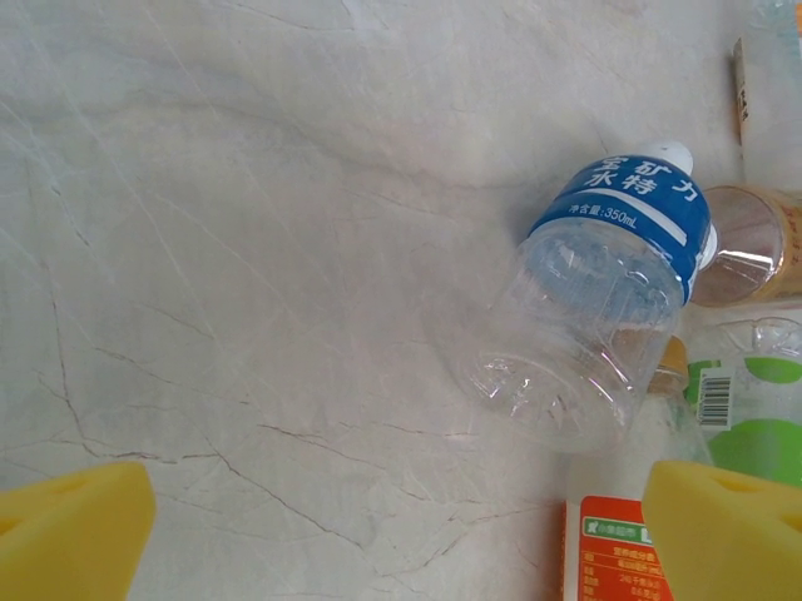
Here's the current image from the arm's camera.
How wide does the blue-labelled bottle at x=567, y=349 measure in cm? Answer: 6.6
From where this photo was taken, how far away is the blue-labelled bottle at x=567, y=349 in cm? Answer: 16.4
